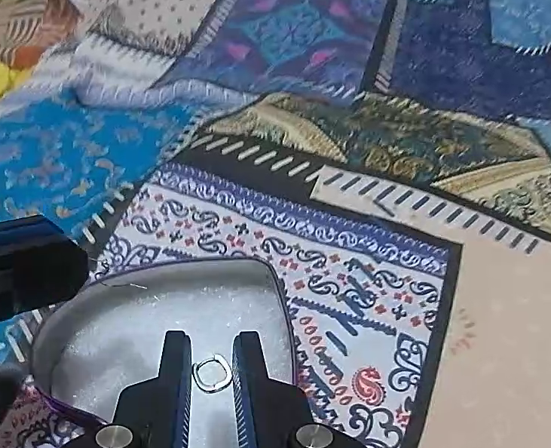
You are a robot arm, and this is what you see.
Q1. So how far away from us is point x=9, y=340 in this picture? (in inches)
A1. 7.5 inches

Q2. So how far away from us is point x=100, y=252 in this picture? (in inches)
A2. 8.7 inches

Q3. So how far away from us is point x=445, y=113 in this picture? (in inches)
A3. 15.2 inches

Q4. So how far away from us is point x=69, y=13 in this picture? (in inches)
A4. 33.9 inches

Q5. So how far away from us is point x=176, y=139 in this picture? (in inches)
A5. 11.8 inches

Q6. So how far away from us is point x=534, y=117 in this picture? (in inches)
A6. 16.0 inches

